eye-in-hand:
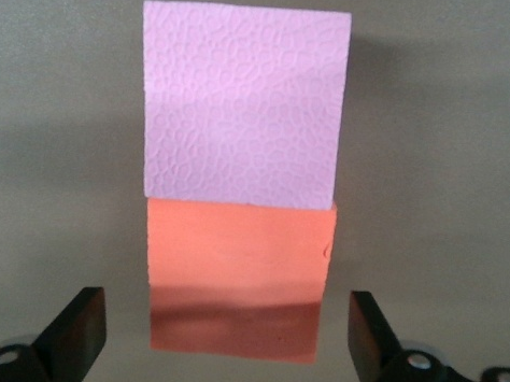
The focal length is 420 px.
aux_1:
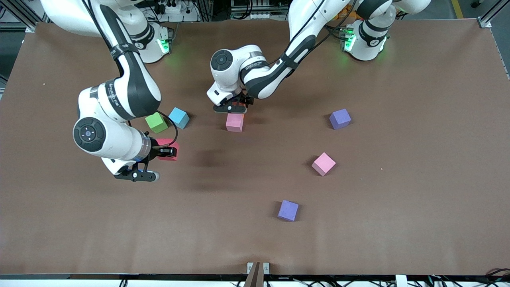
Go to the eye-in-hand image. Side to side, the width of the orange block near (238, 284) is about 0.060 m.
